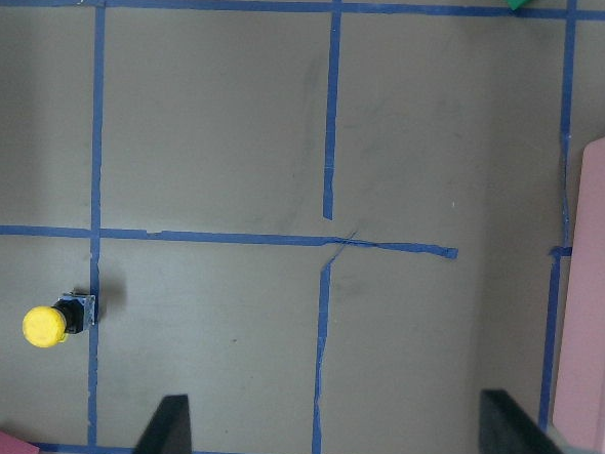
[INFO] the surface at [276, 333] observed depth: 49.9 cm.
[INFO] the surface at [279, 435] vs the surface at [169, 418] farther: The surface at [279, 435].
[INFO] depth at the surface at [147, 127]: 49.0 cm.
